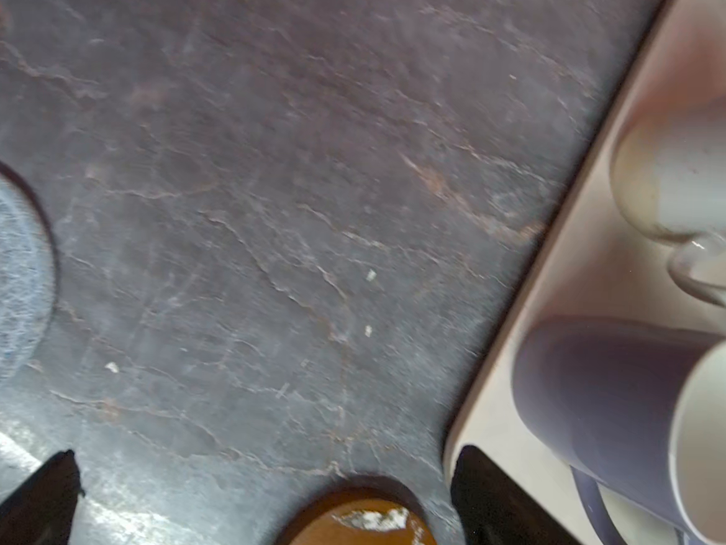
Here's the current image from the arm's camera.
Camera-wise, point (611, 392) or the grey table at (255, 122), which is closer?
Answer: the grey table at (255, 122)
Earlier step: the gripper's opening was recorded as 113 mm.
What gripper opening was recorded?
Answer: The recorded gripper opening was 113 mm.
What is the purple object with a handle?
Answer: A mug
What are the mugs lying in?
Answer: A pale tray
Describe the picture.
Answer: A grey marbled surface seen from above, with a pale tray holding two mugs on the right, a speckled grey round object on the left and a brown round object at the bottom.
